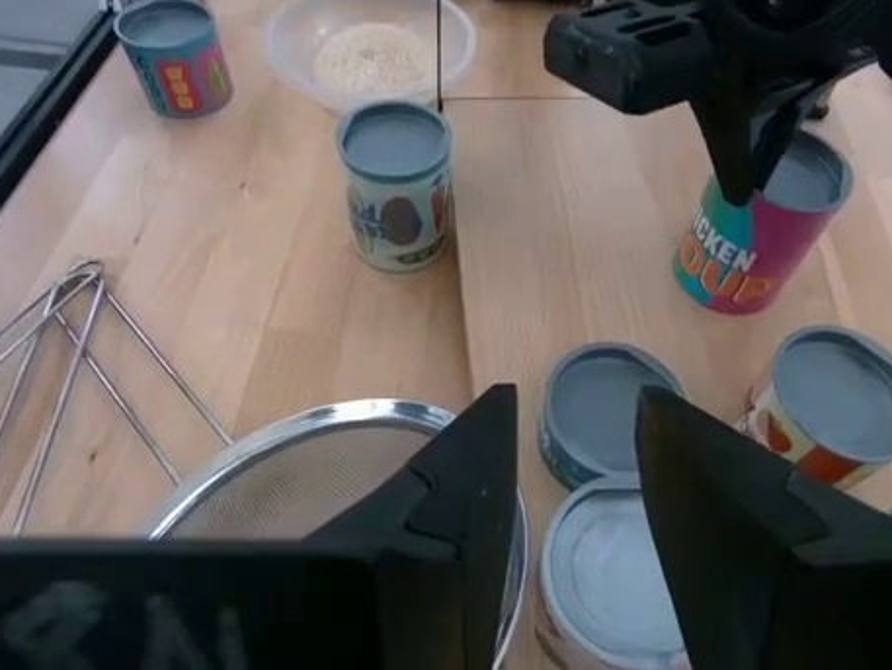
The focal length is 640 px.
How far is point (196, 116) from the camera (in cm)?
47.4
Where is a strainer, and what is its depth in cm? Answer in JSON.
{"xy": [287, 477], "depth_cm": 30.4}
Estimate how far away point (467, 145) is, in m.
0.42
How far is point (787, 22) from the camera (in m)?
0.22
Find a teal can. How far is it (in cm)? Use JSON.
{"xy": [164, 28], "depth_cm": 44.4}
